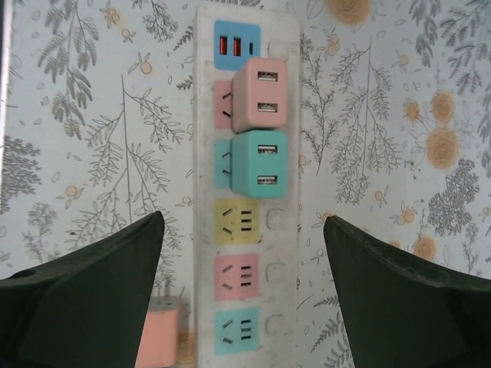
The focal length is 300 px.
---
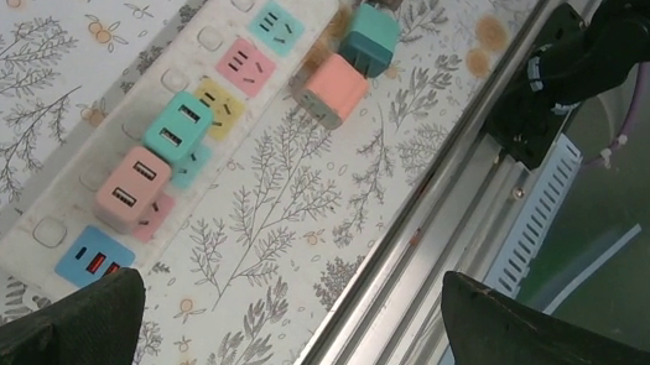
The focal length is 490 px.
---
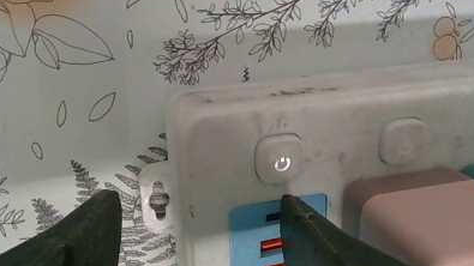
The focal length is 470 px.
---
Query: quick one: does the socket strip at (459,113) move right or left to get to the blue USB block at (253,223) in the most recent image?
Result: left
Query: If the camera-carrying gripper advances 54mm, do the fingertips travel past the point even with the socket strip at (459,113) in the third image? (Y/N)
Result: Y
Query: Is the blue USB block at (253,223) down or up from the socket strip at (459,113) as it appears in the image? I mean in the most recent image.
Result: down
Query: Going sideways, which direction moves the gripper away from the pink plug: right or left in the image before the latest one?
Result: left
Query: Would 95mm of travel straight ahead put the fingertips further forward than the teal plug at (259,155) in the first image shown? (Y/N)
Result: Y
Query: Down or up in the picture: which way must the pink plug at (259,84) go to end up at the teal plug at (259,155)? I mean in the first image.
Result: down
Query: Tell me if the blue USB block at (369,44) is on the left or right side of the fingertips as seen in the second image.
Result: right
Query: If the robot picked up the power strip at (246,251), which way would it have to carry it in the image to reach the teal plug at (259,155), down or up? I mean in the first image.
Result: up
